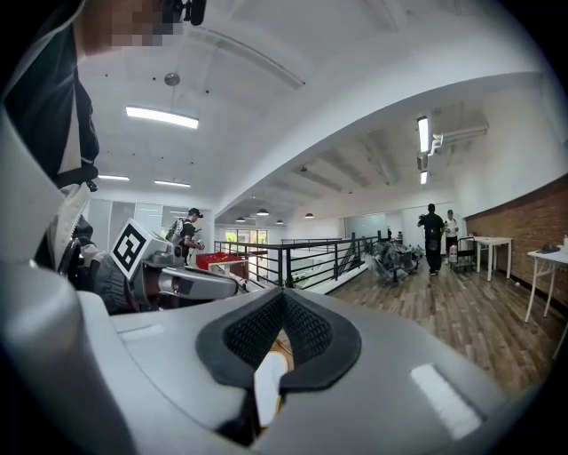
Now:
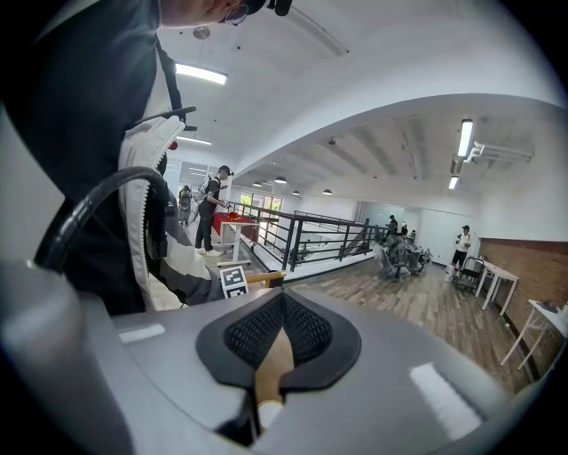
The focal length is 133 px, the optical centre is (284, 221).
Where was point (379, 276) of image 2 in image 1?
[378, 285]
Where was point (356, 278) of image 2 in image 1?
[356, 293]
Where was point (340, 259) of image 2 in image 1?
[336, 279]
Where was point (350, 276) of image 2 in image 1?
[349, 293]
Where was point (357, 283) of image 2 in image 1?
[358, 298]
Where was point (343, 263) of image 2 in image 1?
[340, 281]
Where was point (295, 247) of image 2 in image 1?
[289, 276]
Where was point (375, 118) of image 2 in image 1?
[338, 140]
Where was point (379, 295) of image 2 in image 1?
[383, 303]
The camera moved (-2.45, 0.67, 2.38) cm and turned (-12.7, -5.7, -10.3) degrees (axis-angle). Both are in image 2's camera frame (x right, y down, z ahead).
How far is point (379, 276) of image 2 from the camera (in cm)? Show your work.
Same point in image 1: (378, 285)
Lens distortion: too large to triangulate
Depth by eye ≈ 239.8 cm
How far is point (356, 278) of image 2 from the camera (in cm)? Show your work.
Same point in image 1: (356, 293)
Lens distortion: too large to triangulate
Depth by eye ≈ 227.8 cm
